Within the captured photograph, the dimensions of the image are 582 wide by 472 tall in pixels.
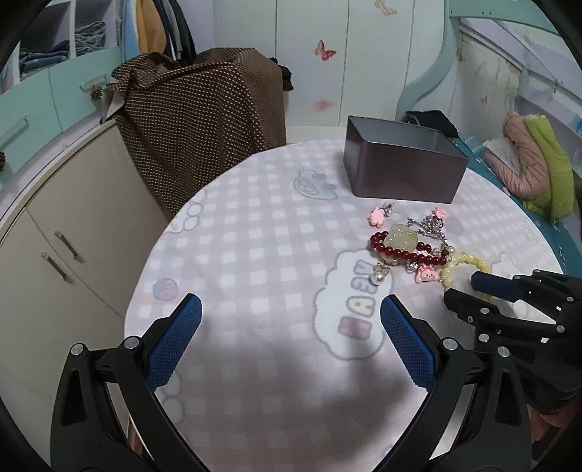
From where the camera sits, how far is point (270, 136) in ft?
2.456

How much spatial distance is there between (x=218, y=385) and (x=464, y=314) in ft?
0.574

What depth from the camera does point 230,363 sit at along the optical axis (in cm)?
12.4

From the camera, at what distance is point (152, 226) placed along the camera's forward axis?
0.791m

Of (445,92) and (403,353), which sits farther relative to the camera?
(445,92)

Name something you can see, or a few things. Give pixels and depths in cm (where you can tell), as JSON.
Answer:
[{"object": "yellow bead bracelet", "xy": [462, 260]}, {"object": "grey metal box", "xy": [404, 171], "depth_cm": 21.4}]

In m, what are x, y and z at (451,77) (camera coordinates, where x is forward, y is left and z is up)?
(0.906, -1.057, 1.035)

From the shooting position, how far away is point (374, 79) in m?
1.041

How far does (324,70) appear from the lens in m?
1.034

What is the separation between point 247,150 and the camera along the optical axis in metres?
0.612

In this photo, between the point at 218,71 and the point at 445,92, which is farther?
the point at 445,92

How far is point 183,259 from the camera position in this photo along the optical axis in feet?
0.603

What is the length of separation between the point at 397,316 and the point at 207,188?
0.248 m

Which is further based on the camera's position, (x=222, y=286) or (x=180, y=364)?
(x=222, y=286)

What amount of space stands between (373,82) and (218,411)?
4.924ft

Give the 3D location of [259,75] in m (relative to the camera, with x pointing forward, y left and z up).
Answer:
(0.581, 0.102, 0.509)

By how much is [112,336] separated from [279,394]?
0.713 m

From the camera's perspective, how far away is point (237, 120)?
0.551 metres
